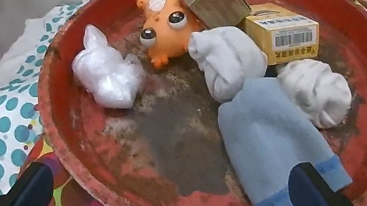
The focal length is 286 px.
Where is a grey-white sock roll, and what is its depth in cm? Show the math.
Pixel: (227, 60)
Edge pixels: (202, 71), (255, 43)
Apparent span = sqrt((255 - 202)^2 + (71 - 43)^2) = 60 px
Real span: about 4.5 cm
Depth = focal length * real span / apparent span = 286 * 4.5 / 60 = 21.4 cm
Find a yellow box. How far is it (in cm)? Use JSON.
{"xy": [285, 37], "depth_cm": 21.0}
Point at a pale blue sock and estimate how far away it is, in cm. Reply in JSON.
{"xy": [274, 139], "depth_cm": 16.2}
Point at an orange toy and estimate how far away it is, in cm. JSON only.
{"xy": [165, 35], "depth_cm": 24.6}
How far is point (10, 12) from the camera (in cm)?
81.2
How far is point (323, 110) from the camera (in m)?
0.191
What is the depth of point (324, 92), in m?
0.190
